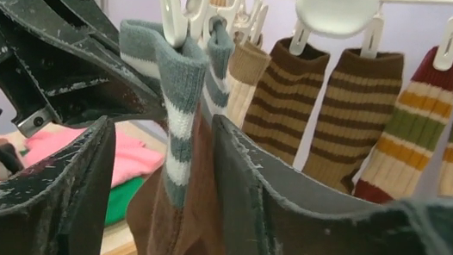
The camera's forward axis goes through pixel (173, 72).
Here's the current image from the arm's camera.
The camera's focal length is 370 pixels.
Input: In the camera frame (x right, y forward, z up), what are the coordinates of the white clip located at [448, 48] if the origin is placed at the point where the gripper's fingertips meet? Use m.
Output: (0.275, 0.215, 0.044)
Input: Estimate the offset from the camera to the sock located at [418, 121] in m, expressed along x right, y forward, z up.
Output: (0.256, 0.385, -0.052)
